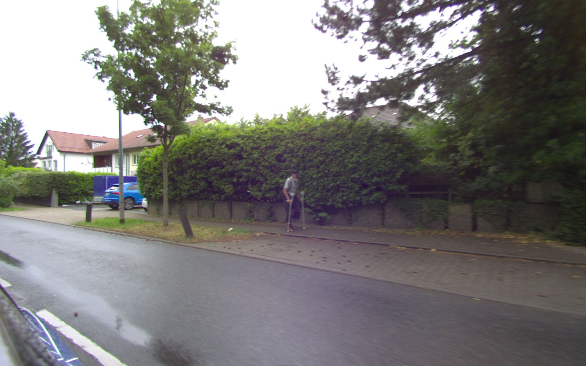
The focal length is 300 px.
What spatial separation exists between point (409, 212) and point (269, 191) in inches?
177

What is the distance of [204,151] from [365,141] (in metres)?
6.55

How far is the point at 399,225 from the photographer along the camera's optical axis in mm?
8149

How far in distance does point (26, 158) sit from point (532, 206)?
72.1 meters

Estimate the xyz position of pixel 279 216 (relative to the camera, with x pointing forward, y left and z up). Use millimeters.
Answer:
(10417, 323, -1156)

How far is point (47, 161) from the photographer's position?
51.4 metres

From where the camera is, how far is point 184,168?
13.2 metres

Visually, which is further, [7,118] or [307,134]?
[7,118]

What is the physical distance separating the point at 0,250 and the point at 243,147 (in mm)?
6902

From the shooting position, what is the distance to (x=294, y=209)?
8.67 meters

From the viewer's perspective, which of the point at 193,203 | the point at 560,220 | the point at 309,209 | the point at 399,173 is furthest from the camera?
the point at 193,203

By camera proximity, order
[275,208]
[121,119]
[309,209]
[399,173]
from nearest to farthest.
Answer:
[399,173] → [309,209] → [275,208] → [121,119]

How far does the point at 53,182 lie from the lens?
22.3 m

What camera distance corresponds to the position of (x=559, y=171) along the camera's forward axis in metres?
6.24

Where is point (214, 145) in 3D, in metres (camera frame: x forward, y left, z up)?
(11.88, 2.88, 1.37)

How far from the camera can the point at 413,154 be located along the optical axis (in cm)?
815

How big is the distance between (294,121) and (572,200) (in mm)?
6961

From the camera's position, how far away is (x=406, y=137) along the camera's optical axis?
8025 millimetres

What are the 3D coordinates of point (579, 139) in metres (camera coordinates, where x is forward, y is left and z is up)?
(5.52, -5.28, 0.75)

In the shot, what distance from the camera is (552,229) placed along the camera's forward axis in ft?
20.0

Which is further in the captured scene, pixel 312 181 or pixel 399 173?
pixel 312 181

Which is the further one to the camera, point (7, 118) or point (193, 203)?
point (7, 118)

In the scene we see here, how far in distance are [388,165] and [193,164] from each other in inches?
308
